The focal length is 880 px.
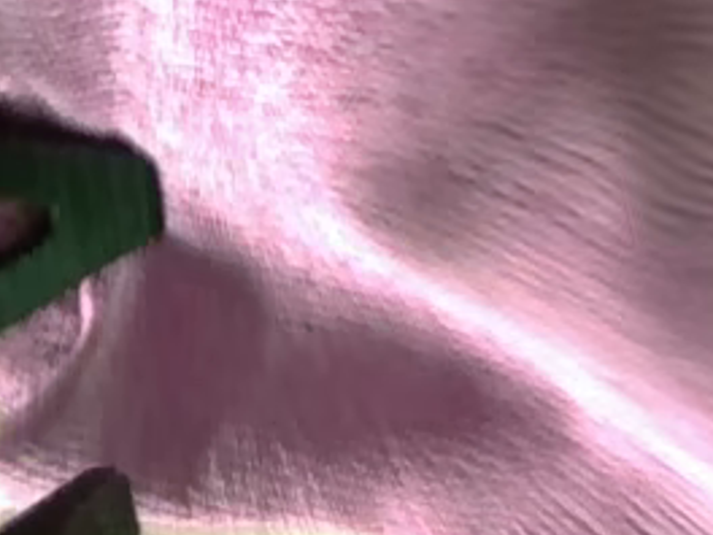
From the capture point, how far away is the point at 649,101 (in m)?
0.110

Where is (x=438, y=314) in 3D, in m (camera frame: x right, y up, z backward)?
(0.014, -0.007, -0.141)

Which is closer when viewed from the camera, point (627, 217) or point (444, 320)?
point (627, 217)

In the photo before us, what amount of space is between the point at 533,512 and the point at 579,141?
2.63 inches

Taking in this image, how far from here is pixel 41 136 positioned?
125 millimetres

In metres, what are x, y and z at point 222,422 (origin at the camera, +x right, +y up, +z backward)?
(-0.023, -0.028, -0.163)

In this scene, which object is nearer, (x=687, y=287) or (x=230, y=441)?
(x=687, y=287)

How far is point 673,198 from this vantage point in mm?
114

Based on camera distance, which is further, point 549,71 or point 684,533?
point 684,533

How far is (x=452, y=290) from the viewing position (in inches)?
5.36

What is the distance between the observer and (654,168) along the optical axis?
0.113 meters

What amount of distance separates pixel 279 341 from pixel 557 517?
5.6 centimetres

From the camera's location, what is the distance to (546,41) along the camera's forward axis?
0.113 m

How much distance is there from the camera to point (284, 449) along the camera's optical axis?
0.533ft

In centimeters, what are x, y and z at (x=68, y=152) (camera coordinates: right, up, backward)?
(-3.9, 1.6, -12.5)

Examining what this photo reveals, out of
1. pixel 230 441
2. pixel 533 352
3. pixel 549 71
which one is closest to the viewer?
pixel 549 71

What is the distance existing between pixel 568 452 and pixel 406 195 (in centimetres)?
5.0

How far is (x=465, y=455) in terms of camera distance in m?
0.151

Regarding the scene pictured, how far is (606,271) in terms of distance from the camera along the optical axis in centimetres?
12.2

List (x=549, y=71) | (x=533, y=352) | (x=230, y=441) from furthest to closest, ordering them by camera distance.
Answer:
(x=230, y=441) → (x=533, y=352) → (x=549, y=71)

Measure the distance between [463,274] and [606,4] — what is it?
46mm

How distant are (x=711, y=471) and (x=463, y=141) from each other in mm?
63

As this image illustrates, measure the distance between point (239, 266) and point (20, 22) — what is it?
5.4 cm
